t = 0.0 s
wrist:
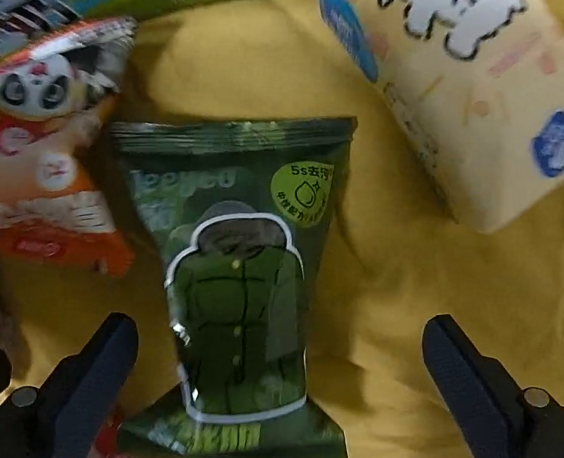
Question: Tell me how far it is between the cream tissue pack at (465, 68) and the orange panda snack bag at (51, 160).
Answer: 0.115 m.

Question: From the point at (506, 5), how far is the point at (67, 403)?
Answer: 0.136 m.

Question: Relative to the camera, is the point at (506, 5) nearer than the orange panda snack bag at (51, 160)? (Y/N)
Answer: Y.

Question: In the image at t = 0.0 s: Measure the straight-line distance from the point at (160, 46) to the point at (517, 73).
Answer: 0.104 m.

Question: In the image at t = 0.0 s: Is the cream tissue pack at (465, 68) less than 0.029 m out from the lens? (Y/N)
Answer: N.

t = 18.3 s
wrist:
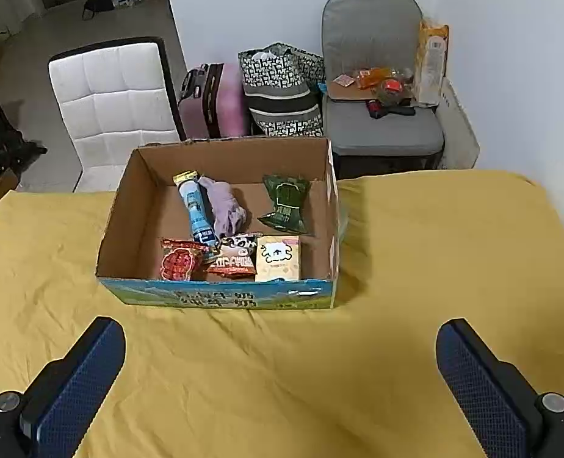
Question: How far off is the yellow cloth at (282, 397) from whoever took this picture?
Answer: 0.459 m.

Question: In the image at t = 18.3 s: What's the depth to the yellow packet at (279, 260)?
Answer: 0.525 m.

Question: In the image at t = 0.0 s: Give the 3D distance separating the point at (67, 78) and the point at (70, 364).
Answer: 0.081 m.

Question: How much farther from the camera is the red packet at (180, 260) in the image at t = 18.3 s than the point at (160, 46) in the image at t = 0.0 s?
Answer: 0.447 m.

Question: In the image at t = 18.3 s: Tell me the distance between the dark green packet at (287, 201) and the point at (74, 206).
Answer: 0.427 m.

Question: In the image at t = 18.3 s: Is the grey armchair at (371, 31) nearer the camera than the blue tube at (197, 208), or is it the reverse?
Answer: The blue tube.

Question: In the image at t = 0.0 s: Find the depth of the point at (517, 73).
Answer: 0.070 m.

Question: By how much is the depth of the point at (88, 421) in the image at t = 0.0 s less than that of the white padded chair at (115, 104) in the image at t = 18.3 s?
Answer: 0.900 m.

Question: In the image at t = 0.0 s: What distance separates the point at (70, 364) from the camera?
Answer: 0.076 m.

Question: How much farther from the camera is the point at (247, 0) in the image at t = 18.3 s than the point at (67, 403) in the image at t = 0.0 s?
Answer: 1.091 m.

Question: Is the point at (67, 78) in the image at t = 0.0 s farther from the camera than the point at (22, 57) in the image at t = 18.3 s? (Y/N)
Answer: N.

